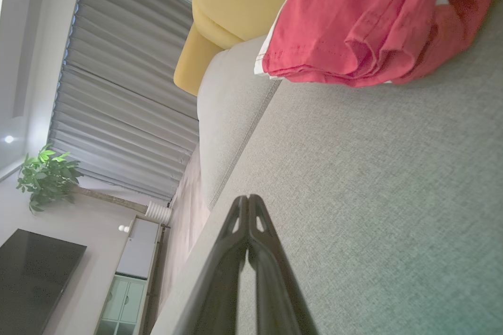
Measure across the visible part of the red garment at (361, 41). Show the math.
True size ~ 15.1 cm
Edges: (267, 41), (472, 41)
Size in pixels = 472 - 267 = 205 px
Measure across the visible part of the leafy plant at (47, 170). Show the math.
True size ~ 73.6 cm
Edges: (41, 149), (55, 200)
Size in pixels = sqrt((55 - 41)**2 + (200 - 149)**2) = 53 px
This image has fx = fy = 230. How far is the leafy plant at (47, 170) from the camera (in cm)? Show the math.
Depth = focal length * true size / size in pixels = 230 * 73.6 / 53 = 319.4 cm
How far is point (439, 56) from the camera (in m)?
0.126
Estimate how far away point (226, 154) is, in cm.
63.7
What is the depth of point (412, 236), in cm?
12.6
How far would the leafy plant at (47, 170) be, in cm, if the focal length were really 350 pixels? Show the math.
Depth = focal length * true size / size in pixels = 350 * 73.6 / 53 = 486.0 cm
